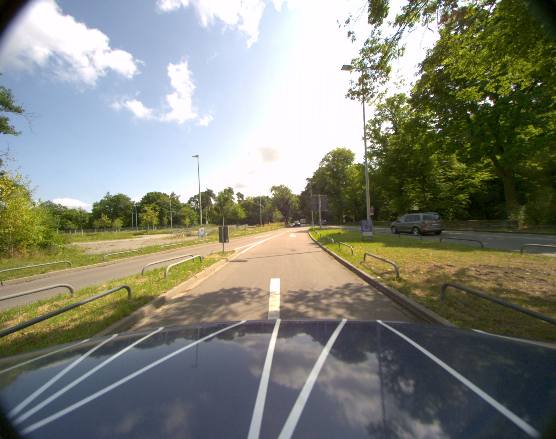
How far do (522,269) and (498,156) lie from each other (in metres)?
19.4

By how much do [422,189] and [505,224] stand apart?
10.1 m

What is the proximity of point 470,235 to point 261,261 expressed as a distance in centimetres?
1531

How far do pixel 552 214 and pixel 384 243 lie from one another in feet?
51.2

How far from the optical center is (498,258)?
242 inches

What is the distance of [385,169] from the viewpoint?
89.6 ft

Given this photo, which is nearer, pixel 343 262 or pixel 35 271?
pixel 343 262

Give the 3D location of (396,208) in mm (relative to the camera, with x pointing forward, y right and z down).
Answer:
(32834, 19707, -2274)

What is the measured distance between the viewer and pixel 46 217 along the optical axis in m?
11.2

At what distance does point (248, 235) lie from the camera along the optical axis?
74.9 feet

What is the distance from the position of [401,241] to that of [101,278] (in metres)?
13.7

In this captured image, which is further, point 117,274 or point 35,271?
point 35,271

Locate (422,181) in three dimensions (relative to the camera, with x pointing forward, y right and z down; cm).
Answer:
(2423, 1774, -493)

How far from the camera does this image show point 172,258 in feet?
33.0

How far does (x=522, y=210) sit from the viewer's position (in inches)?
633

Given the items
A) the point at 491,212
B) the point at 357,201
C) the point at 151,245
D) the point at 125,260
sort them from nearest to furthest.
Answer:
the point at 125,260
the point at 151,245
the point at 491,212
the point at 357,201

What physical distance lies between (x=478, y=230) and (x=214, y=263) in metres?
22.3

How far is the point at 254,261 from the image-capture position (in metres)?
8.20

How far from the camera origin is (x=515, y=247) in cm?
879

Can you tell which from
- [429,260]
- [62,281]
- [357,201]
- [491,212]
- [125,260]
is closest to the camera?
[429,260]

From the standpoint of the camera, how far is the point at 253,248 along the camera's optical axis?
12142mm

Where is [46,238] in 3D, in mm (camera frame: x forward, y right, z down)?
(12328, -14660, 1059)

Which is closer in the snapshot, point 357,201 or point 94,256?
point 94,256
